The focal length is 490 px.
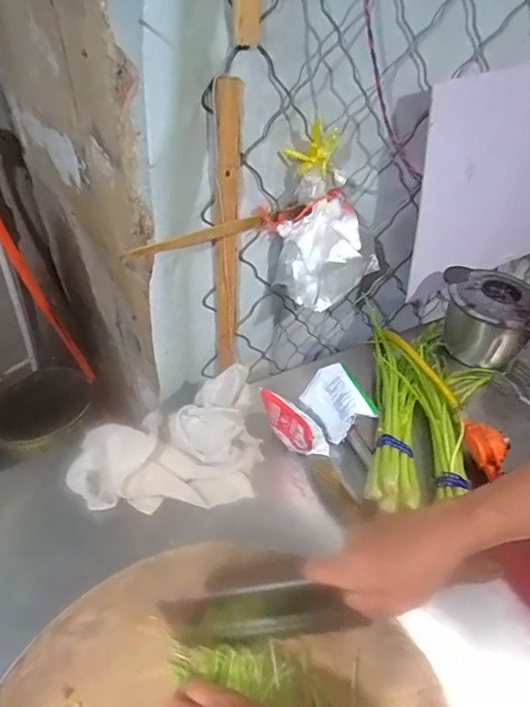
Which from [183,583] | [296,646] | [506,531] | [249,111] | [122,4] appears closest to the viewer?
[506,531]

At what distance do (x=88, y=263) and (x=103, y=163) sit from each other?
37.5 centimetres

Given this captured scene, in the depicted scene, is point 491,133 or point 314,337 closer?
point 491,133

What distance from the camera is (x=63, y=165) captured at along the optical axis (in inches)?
38.79

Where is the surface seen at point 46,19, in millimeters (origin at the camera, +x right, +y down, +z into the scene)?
(-333, -508, 776)

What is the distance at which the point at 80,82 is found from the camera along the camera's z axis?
29.36 inches

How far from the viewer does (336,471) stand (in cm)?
75.8

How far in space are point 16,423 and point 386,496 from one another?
1.240 meters

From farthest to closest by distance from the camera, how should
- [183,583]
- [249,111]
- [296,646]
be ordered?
[249,111], [183,583], [296,646]

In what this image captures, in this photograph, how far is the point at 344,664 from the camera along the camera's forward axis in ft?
1.631

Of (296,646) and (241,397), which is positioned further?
(241,397)

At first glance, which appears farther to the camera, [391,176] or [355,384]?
[391,176]

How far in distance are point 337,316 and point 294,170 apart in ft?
1.311

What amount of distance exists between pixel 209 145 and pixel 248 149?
7.2cm

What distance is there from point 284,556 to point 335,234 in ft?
1.811

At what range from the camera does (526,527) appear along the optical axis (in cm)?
36.4

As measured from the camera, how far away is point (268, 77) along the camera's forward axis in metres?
0.752

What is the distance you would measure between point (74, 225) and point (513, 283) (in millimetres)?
937

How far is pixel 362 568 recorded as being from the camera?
0.396m

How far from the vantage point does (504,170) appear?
1055 mm

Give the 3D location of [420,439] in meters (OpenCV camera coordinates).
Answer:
(0.287, 0.159, 0.879)

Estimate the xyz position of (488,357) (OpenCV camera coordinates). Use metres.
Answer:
(0.439, 0.009, 0.939)

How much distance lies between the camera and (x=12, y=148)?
4.153 feet
